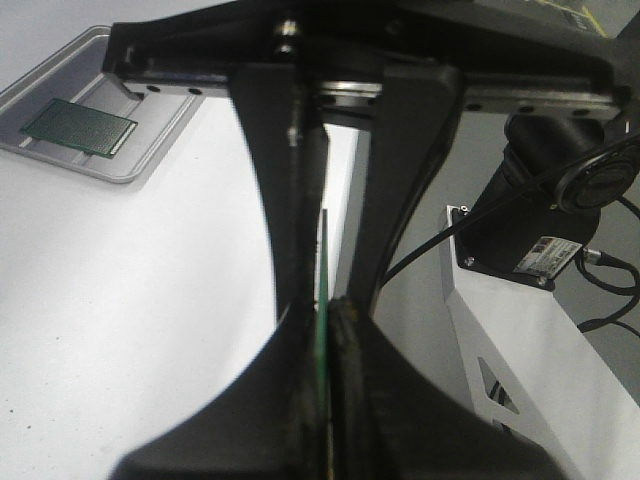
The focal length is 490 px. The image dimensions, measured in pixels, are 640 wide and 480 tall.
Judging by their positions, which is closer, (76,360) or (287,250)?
(287,250)

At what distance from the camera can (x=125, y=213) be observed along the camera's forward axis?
39.2 centimetres

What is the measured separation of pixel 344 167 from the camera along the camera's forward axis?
1.675 ft

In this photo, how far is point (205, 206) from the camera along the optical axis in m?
0.420

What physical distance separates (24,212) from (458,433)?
15.26 inches

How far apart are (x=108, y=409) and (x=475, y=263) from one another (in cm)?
31.7

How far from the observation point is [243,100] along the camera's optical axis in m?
0.134

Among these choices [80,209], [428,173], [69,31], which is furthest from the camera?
[69,31]

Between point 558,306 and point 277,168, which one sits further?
point 558,306

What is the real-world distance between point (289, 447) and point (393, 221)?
0.075 meters

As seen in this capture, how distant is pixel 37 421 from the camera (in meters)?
0.270

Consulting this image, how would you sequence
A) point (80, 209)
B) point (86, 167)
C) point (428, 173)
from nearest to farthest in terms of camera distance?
point (428, 173), point (80, 209), point (86, 167)

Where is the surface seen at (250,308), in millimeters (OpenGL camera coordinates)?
(-51, -66, -359)

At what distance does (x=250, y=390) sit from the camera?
78mm

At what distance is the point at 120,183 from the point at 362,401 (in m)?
0.382

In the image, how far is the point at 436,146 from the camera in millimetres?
125

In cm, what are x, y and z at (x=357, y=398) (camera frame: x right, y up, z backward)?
(0.6, -2.9, -8.0)

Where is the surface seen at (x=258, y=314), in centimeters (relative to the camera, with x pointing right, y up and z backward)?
(-4.5, -7.0, -35.6)

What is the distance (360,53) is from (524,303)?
1.182 feet

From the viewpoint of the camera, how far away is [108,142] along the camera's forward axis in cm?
44.0

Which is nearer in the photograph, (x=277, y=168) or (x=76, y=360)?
(x=277, y=168)

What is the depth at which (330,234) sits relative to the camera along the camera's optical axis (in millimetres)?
433

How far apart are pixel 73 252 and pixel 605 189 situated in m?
0.391
